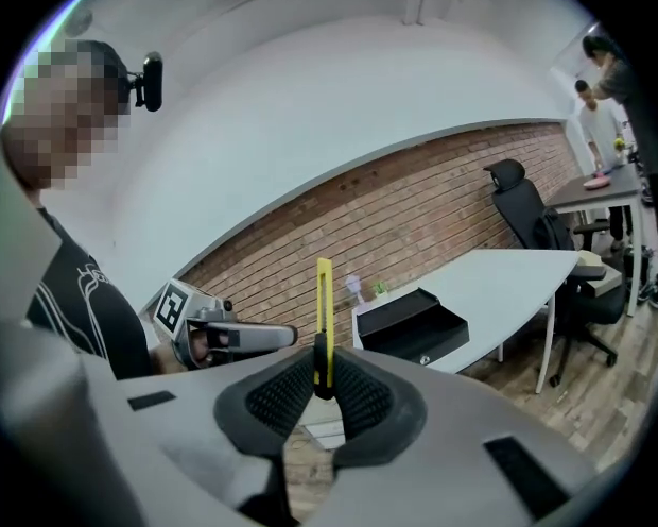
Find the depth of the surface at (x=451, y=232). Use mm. Approximately 746 millimeters.
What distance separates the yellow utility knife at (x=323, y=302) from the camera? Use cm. The depth is 11.7 centimeters.
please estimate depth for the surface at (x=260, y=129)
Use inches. Its depth is about 27.5 inches.
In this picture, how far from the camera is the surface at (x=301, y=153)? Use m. Estimated at 0.688 meters.
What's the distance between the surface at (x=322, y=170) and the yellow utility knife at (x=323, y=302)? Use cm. About 73.4 centimeters apart.
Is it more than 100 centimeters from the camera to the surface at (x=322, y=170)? Nope.
